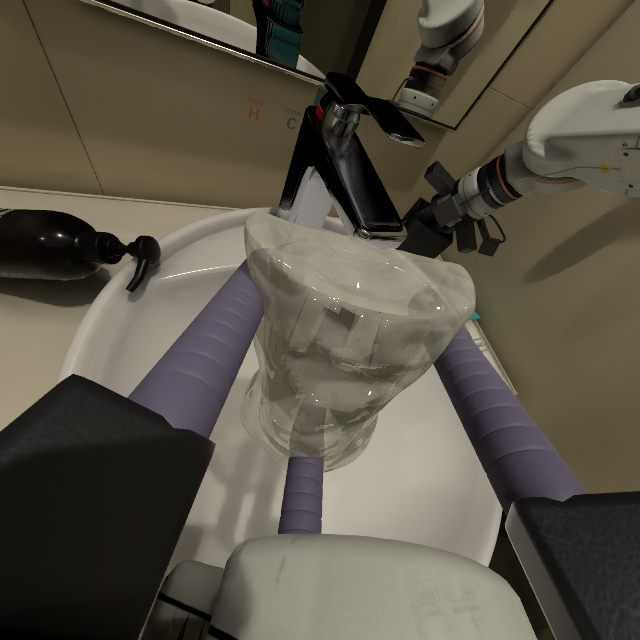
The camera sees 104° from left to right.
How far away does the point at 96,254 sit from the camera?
0.747 ft

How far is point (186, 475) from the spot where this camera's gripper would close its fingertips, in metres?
0.109

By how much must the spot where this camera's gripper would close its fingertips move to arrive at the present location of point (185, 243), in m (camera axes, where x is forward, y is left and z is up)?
(0.139, 0.160, 0.085)

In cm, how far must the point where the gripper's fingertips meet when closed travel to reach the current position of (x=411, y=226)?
36.8

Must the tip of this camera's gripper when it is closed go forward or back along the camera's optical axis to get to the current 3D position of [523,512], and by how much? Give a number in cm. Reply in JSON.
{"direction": "back", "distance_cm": 9.2}

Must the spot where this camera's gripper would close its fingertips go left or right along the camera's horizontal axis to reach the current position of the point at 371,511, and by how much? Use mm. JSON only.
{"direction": "right", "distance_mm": 51}

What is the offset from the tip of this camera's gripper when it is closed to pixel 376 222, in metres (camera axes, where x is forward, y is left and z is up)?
(0.044, -0.034, 0.072)

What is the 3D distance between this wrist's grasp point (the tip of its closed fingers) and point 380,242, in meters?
0.082

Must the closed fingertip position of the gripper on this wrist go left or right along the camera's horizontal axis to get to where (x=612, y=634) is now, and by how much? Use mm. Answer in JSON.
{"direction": "right", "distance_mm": 34}

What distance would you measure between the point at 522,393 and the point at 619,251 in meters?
0.268

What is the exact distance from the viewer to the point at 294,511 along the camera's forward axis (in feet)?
0.315

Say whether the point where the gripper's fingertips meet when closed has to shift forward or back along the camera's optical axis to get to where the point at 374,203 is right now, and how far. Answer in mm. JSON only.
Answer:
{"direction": "forward", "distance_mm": 55}

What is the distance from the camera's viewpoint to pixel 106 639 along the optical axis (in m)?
0.025

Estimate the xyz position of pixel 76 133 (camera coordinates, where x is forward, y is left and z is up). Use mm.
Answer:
(282, 275, 211)

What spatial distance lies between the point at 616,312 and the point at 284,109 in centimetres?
53.7

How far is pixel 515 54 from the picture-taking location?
1.096 feet

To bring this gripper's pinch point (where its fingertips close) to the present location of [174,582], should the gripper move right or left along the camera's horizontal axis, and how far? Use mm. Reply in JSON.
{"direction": "left", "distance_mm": 33}

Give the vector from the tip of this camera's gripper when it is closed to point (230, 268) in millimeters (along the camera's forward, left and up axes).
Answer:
(153, 114, 60)

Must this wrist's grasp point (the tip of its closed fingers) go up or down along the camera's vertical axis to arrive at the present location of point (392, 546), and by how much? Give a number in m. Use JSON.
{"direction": "down", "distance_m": 0.032}

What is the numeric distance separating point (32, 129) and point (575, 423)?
2.729 ft
